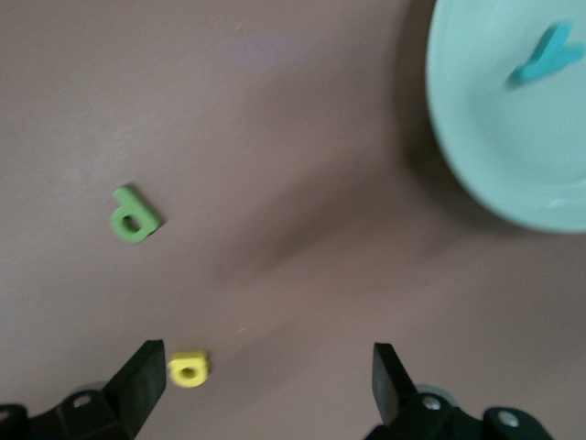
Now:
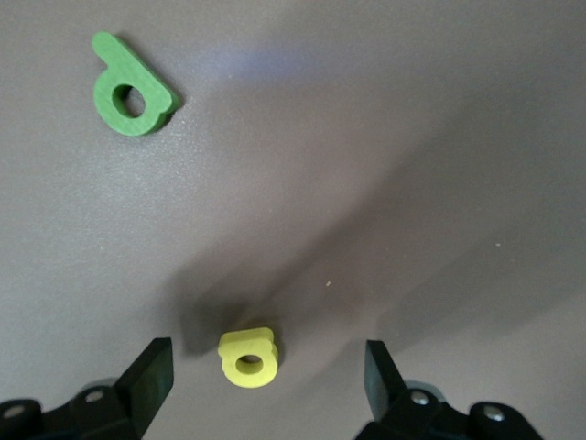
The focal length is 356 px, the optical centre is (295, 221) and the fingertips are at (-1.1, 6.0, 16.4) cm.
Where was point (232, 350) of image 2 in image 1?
[178, 364]
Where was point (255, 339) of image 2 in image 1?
[194, 358]
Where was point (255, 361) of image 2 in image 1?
[193, 371]
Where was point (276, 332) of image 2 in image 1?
[209, 354]
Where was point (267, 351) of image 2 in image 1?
[201, 366]
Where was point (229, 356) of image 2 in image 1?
[176, 367]
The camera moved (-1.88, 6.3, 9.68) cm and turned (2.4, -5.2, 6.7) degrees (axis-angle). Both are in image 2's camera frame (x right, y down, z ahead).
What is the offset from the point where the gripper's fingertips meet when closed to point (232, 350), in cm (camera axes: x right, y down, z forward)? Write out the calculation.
In image 1: (178, 364)
Lens distortion: small
Corrected for the turn = (178, 364) rotated by (-2.4, 5.2, -6.7) degrees = (229, 389)
Shift in y = 389 − 350 = 39 px
Pixels from centre = 389 − 221 = 168 px
Depth = (focal length × move down − pixels from centre × move ahead) ÷ shift = (356 × 6.3 − 168 × 9.68) ÷ 39 = (2242.8 − 1626.24) ÷ 39 = 616.56 ÷ 39 = 15.8 cm
Right of the camera = (x − centre x) × depth ÷ focal length = (232 − 295) × 15.8 ÷ 356 = -2.8 cm
Down from the camera = (y − centre y) × depth ÷ focal length = (350 − 221) × 15.8 ÷ 356 = 5.7 cm
Offset = (right, down, depth) − fingertips = (-2.8, 5.7, 15.8) − (-1.1, 6.0, 16.4) = (-1.7, -0.3, -0.6) cm
Is that point where the fingertips would close? yes
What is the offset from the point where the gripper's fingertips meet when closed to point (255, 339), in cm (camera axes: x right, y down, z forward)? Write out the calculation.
In image 1: (194, 358)
Lens distortion: small
Corrected for the turn = (194, 358) rotated by (-2.4, 5.2, -6.7) degrees = (244, 382)
Shift in y = 382 − 339 = 43 px
Pixels from centre = 382 − 221 = 161 px
Depth = (focal length × move down − pixels from centre × move ahead) ÷ shift = (356 × 6.3 − 161 × 9.68) ÷ 43 = (2242.8 − 1558.48) ÷ 43 = 684.32 ÷ 43 = 15.9 cm
Right of the camera = (x − centre x) × depth ÷ focal length = (255 − 295) × 15.9 ÷ 356 = -1.8 cm
Down from the camera = (y − centre y) × depth ÷ focal length = (339 − 221) × 15.9 ÷ 356 = 5.3 cm
Offset = (right, down, depth) − fingertips = (-1.8, 5.3, 15.9) − (-1.1, 6.0, 16.4) = (-0.7, -0.7, -0.5) cm
Is that point where the fingertips would close? yes
